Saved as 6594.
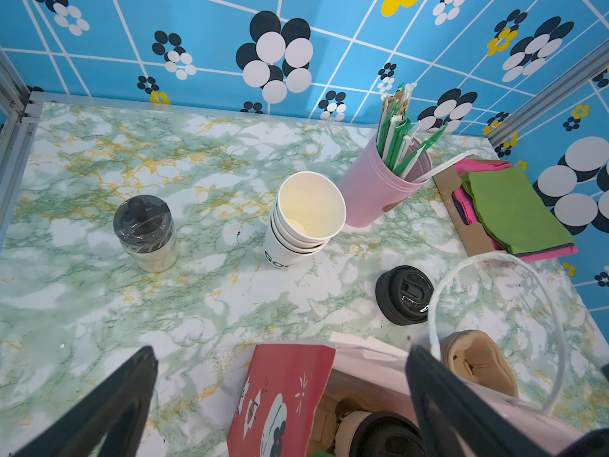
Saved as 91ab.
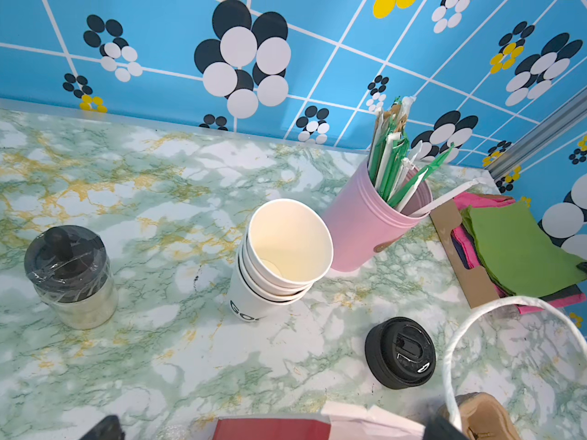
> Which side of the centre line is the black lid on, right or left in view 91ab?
right
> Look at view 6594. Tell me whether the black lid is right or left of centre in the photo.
right
